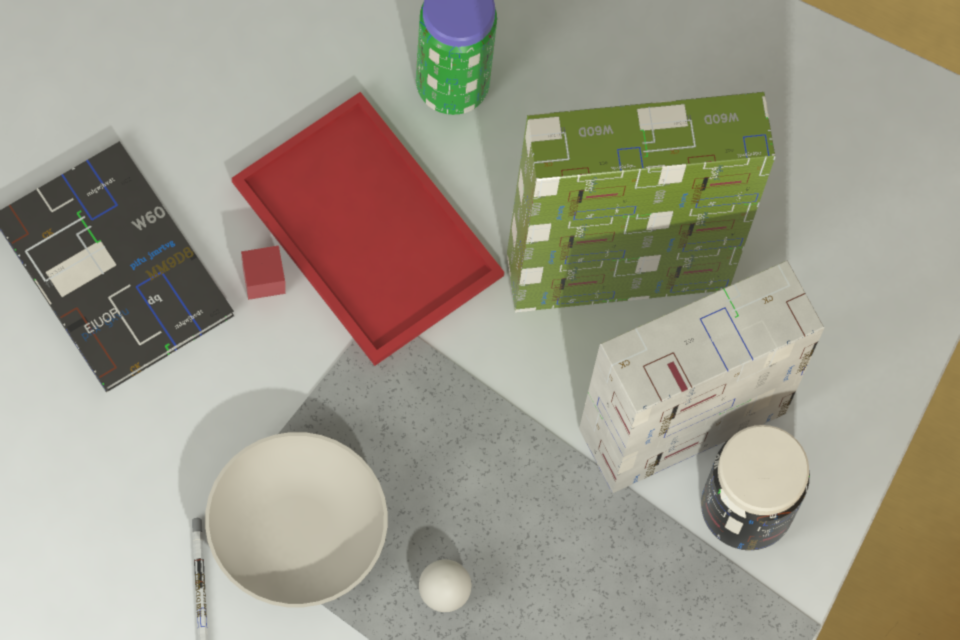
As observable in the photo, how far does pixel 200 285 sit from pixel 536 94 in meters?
0.341

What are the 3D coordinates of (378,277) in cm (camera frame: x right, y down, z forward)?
(-8.6, -3.6, 263.6)

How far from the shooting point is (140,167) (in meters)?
2.666

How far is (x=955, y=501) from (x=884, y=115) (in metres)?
0.787

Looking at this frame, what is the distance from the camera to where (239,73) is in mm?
2699

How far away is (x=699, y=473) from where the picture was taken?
259.6 centimetres

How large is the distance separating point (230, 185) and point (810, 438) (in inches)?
21.18

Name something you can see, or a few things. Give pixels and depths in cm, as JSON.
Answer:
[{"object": "box", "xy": [698, 375], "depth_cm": 239.1}, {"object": "jar", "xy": [755, 487], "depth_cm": 247.5}]

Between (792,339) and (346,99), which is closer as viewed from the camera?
(792,339)

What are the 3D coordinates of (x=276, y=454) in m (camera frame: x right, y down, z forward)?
(-0.167, 0.111, 2.561)

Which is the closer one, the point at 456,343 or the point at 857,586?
the point at 456,343

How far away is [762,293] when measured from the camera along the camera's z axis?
241.6cm

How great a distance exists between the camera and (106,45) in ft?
8.867

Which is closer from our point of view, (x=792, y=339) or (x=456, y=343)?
(x=792, y=339)

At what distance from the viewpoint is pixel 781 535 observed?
8.399 feet

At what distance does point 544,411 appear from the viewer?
2608 millimetres

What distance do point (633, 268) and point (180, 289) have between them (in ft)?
1.253

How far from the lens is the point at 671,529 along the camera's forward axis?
257.6 centimetres
